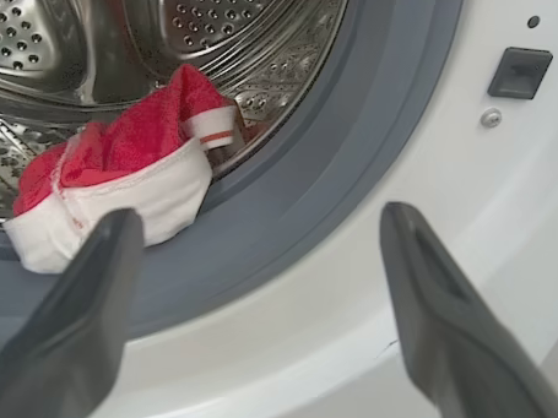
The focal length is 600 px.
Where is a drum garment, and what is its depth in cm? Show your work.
Location: (120, 164)
Edges: (16, 251), (239, 112)
Size in the image = sqrt((239 - 16)^2 + (251 - 112)^2) = 263 px
True size ≈ 13.4 cm
Depth = focal length * true size / size in the image = 600 * 13.4 / 263 = 30.6 cm
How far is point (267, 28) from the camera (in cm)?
54.5
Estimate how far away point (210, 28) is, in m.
0.57
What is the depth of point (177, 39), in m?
0.58
